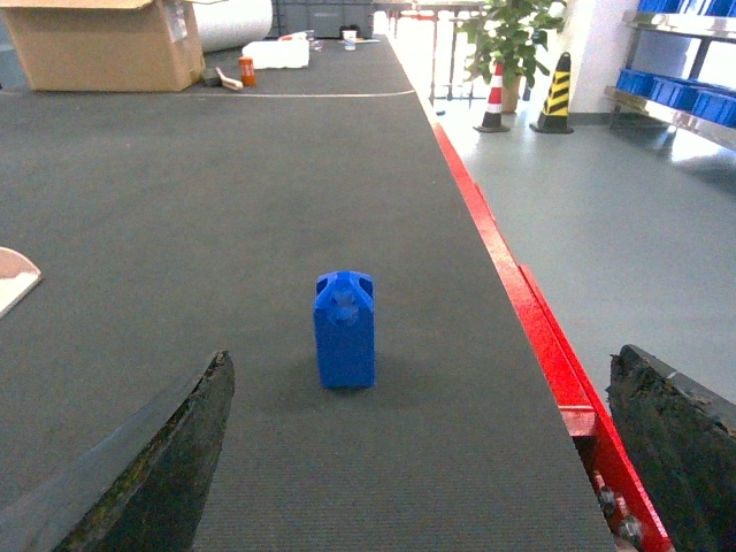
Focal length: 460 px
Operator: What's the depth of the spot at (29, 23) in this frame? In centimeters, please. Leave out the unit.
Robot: 127.7
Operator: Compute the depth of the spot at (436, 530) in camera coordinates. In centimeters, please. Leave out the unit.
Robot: 27.5
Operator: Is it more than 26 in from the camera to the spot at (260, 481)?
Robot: Nope
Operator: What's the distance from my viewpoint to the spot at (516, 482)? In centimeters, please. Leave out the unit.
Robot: 30.1
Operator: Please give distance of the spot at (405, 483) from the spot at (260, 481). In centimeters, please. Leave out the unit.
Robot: 9.5
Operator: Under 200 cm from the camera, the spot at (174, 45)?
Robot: Yep
